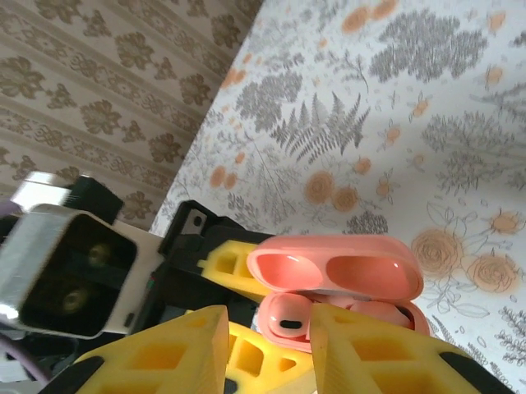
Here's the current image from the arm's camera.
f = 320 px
Which way, left or right, should you tell someone standing behind the camera and facing the same way to turn so the coral-pink charging case at <357, 267> is straight ahead?
A) right
B) left
A
Viewed in portrait after a clockwise quarter-turn, does the coral-pink charging case at <357, 267> lie toward the top or bottom?
A) top
B) bottom
B
